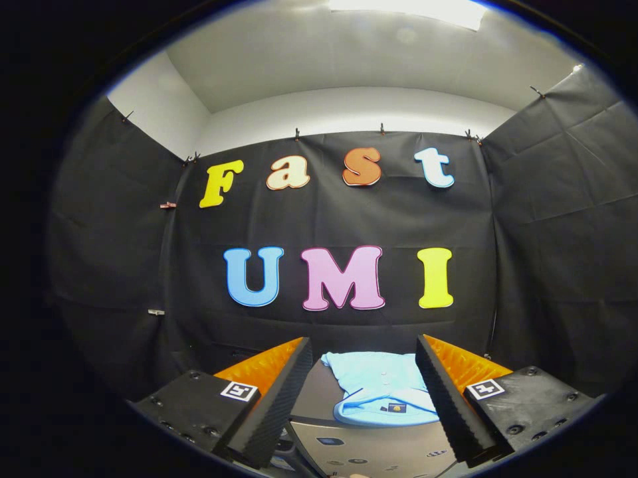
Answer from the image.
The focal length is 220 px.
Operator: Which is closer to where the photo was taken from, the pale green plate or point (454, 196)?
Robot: No pale green plate visible.
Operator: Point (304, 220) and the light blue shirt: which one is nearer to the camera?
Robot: The light blue shirt.
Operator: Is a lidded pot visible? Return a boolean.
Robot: False
